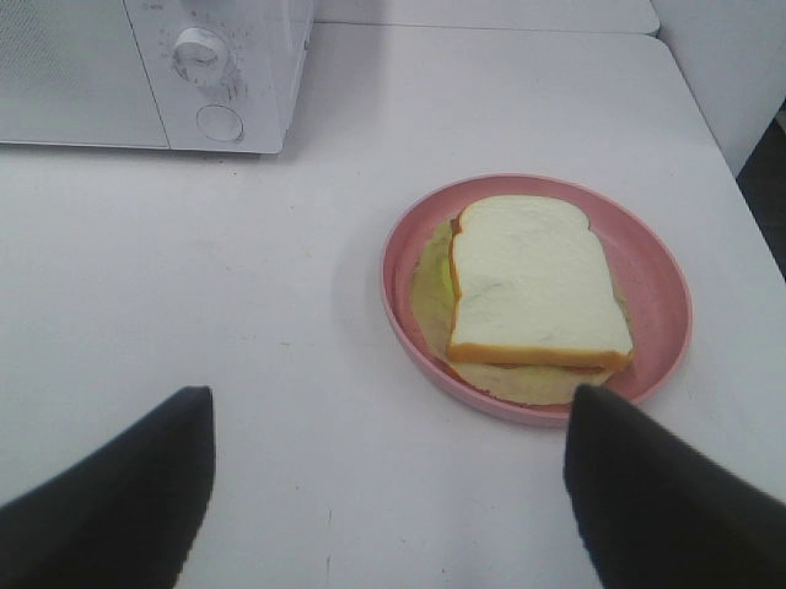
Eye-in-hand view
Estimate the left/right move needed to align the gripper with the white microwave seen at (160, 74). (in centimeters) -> 16.5 to the left
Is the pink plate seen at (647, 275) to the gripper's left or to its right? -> right
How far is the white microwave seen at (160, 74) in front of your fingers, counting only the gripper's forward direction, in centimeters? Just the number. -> 38.5
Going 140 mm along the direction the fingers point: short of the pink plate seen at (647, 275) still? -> Yes
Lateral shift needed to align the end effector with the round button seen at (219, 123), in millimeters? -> 131 to the left
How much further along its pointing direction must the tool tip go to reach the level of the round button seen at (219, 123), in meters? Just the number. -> 0.406
